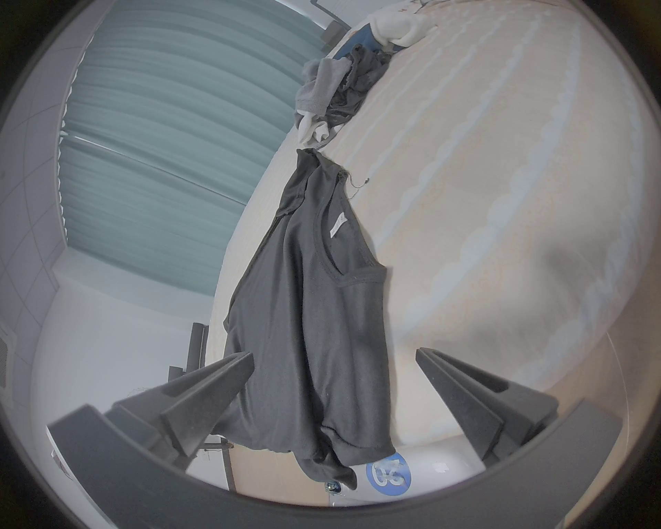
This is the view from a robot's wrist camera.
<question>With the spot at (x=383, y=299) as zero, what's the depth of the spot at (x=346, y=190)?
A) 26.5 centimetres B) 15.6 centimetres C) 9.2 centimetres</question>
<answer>C</answer>
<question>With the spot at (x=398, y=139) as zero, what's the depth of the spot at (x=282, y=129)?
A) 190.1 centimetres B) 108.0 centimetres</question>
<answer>B</answer>
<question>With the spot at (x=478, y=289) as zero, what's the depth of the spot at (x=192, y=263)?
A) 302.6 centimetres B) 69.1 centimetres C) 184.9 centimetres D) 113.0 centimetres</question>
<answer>C</answer>
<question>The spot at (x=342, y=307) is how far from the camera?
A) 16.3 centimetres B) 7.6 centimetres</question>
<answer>A</answer>
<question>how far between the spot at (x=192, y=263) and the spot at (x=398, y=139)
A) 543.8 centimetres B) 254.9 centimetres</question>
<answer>B</answer>
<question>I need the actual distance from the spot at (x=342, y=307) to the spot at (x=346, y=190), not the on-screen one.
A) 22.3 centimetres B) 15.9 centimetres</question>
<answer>B</answer>
